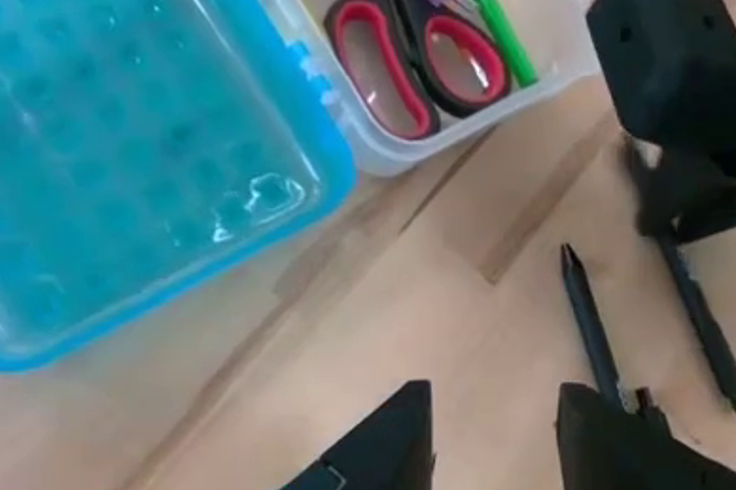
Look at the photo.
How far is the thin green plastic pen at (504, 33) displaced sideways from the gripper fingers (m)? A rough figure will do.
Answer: I need to move sideways to line up with the thin green plastic pen at (504, 33), and the move is 0.02 m right.
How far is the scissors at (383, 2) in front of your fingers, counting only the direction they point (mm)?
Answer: The remaining forward travel before the fingers are even with the scissors at (383, 2) is 184 mm.
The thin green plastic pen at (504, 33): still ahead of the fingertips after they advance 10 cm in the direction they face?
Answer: yes
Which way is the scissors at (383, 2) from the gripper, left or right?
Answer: To line up with the scissors at (383, 2), the gripper must shift left.
